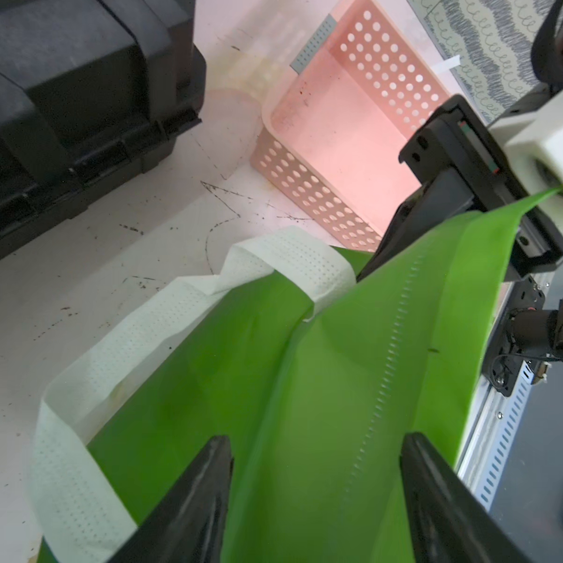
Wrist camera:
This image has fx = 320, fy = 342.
Along the approach direction, how far is the black toolbox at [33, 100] past the fingertips?
[A] 9.0 centimeters
[B] 12.7 centimeters
[C] 17.8 centimeters
[D] 6.4 centimeters
=> A
Would the pink basket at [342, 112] remain out ahead of the end effector after it moves 20 centimeters forward?
[A] Yes
[B] No
=> A
What horizontal-and-vertical displacement aligns the gripper with the pink basket?
[A] 3.4 centimeters to the right, 7.8 centimeters down
[B] 3.4 centimeters to the left, 7.8 centimeters down
[C] 3.4 centimeters to the left, 7.8 centimeters up
[D] 3.4 centimeters to the right, 7.8 centimeters up
=> D
Estimate the left/right move needed to align the gripper with the black toolbox.
[A] 12.2 centimeters to the right
[B] 12.2 centimeters to the left
=> B
